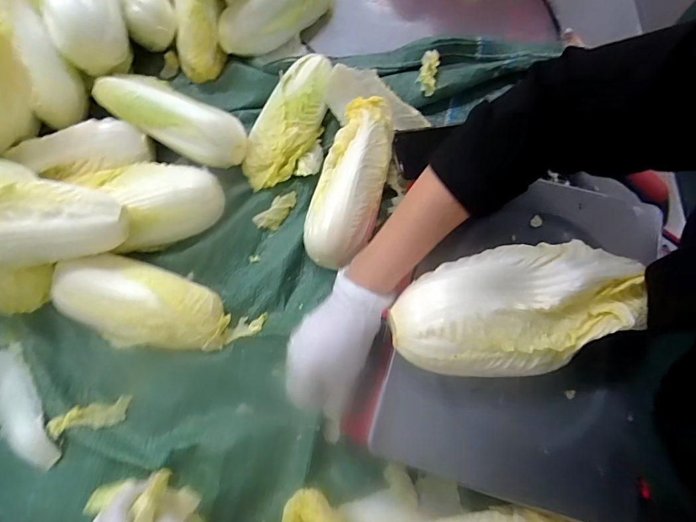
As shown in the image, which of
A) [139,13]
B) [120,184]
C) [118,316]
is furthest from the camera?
[139,13]

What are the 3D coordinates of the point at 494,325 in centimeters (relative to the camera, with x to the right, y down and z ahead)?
(11.0, 4.8, 30.4)

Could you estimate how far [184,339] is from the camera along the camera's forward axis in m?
0.426

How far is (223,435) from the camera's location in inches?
16.76

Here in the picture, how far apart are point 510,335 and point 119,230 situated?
1.280ft

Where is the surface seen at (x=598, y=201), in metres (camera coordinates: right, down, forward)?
(0.249, -0.059, 0.403)

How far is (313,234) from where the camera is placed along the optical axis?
1.465 ft

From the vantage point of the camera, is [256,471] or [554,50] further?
[554,50]

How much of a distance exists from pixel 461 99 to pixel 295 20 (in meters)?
0.274

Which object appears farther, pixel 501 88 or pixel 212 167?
pixel 501 88

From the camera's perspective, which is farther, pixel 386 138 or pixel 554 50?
pixel 554 50

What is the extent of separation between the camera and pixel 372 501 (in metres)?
0.404

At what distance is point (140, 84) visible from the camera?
19.65 inches

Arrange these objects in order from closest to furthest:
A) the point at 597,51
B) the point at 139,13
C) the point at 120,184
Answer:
the point at 597,51
the point at 120,184
the point at 139,13

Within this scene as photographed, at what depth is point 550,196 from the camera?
1.338ft

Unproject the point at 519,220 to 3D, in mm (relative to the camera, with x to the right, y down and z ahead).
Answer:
(169, -40, 399)

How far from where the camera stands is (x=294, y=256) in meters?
0.491

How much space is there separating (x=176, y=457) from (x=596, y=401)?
0.400 metres

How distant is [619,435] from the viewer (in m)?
0.335

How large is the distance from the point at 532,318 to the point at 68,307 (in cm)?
44.4

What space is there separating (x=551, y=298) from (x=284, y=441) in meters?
0.302

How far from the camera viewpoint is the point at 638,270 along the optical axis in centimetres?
31.3

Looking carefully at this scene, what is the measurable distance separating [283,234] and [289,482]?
27.7 cm
